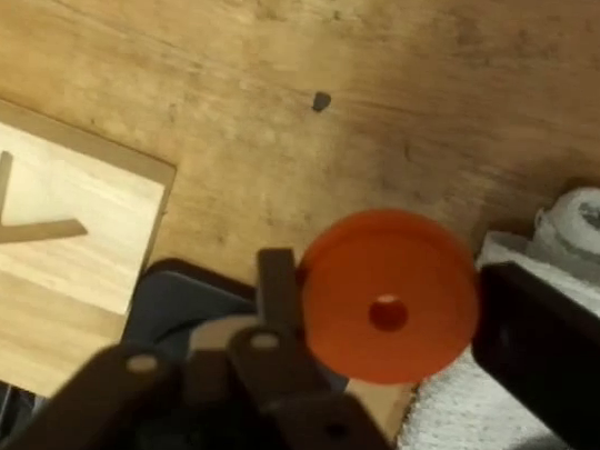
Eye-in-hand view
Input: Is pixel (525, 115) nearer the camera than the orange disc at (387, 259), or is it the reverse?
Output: The orange disc at (387, 259) is closer to the camera.
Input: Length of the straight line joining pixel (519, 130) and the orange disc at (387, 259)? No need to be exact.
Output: Somewhere around 9cm.
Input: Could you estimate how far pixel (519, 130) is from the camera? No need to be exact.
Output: Pixel (519, 130) sits about 23cm away.
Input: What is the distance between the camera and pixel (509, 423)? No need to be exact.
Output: 26cm or so.
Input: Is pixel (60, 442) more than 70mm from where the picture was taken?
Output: yes
